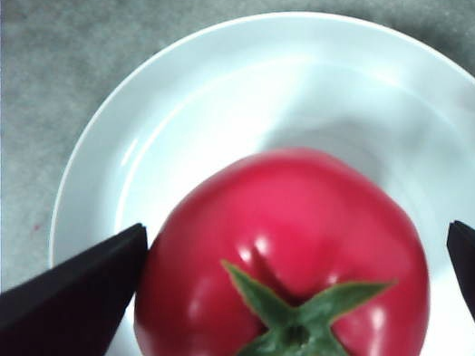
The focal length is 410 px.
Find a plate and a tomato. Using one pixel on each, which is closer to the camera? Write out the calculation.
Plate: at (343, 86), depth ≈ 15.3 cm
Tomato: at (303, 225), depth ≈ 9.1 cm
Comparison: 9.1 < 15.3
Closer to the camera: tomato
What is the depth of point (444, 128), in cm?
14.7
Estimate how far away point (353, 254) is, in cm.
9.1
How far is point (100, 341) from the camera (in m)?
0.100
